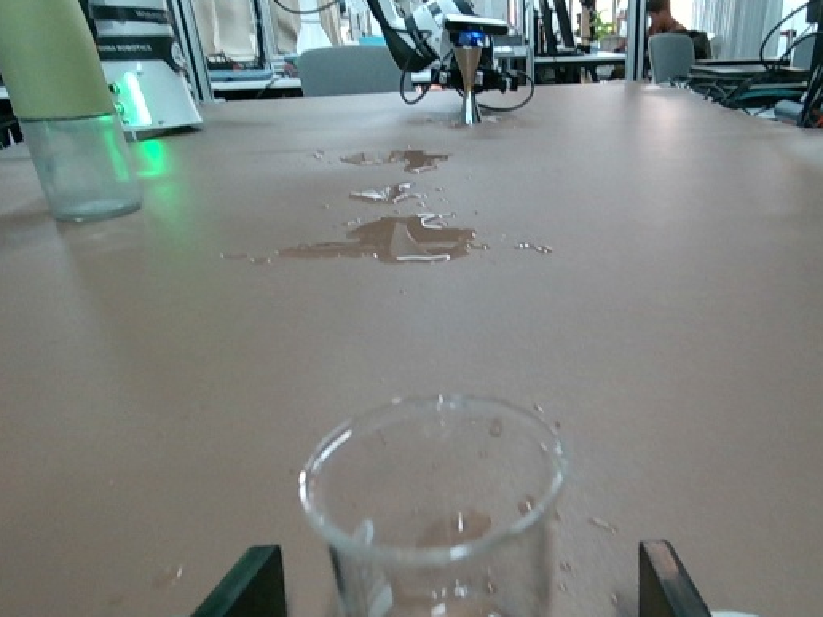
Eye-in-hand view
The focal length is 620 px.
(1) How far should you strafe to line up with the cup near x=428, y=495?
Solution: 1.4 cm to the left
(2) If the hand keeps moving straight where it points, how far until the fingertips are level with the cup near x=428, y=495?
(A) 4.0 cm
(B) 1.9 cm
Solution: A
